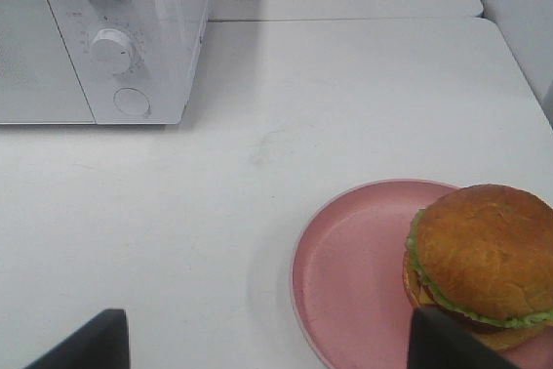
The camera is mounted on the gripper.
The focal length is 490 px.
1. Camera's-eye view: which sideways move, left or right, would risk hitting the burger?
right
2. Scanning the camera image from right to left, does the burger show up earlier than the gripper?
yes
